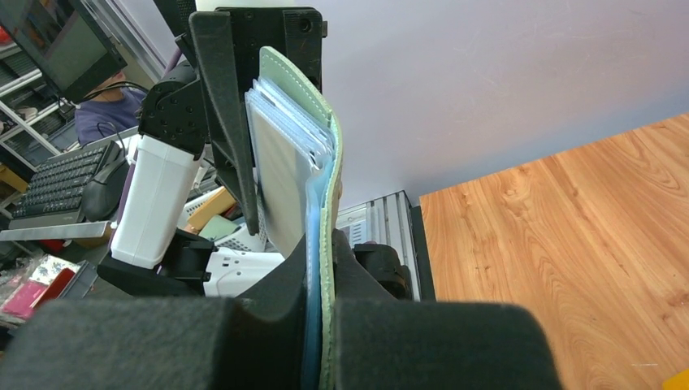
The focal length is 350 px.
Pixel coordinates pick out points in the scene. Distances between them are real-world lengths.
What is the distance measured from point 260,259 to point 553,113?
22.85 inches

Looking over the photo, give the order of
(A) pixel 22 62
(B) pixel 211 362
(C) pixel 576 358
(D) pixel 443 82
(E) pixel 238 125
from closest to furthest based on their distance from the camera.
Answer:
(B) pixel 211 362 < (E) pixel 238 125 < (C) pixel 576 358 < (D) pixel 443 82 < (A) pixel 22 62

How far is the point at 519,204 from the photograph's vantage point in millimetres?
607

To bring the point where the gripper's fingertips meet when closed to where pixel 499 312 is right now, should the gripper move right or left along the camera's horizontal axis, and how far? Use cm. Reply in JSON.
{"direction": "right", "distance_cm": 2.1}

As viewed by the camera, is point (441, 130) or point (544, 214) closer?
point (544, 214)

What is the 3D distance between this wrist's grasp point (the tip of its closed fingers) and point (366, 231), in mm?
592

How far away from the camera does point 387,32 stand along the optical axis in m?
0.574

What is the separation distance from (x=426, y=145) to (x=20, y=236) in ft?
2.535

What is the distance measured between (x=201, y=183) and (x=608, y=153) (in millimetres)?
994

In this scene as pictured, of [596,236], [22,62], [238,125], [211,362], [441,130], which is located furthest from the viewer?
[22,62]

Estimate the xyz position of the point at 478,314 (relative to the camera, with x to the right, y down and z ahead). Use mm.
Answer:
(13, 12, 33)

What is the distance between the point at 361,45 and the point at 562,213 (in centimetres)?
42.9

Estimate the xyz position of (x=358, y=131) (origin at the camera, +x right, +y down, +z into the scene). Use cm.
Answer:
(3.4, -12.2, 69.1)

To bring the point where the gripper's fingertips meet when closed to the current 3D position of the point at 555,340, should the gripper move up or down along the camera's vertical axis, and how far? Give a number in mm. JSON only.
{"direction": "down", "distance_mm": 164}

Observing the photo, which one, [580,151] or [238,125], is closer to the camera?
[238,125]

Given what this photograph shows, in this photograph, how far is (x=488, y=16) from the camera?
0.551m

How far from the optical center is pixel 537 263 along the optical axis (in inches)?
20.29

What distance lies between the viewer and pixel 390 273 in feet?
1.500

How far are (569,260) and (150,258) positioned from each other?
1.810ft

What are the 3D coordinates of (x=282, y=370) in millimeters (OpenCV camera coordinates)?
(-10, 29, 57)

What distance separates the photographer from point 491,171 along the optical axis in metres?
0.730

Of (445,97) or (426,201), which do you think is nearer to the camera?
(445,97)

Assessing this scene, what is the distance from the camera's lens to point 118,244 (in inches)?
14.84

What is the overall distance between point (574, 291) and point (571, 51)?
390 millimetres

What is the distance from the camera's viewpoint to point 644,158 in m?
0.562

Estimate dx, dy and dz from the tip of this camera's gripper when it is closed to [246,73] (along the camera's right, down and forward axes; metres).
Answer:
(-0.048, -0.087, 0.048)

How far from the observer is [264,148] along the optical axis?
15.9 cm
